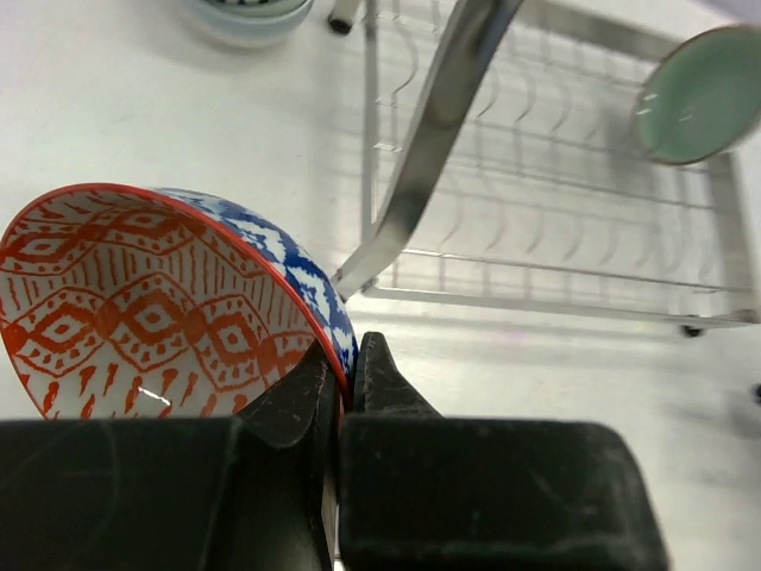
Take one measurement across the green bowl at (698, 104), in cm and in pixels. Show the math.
Physical span ~ 11.8 cm
Edges: (696, 36), (696, 161)
Span in pixels = 161 - 36 = 125 px
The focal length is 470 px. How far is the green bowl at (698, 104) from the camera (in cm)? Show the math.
Distance = focal length * physical span / span in pixels = 470 * 11.8 / 125 = 44.4 cm
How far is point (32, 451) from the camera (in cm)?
3.3
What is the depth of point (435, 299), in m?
0.40
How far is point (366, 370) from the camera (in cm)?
10.5
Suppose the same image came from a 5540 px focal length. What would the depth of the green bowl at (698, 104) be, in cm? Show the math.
Distance = focal length * physical span / span in pixels = 5540 * 11.8 / 125 = 523.0 cm
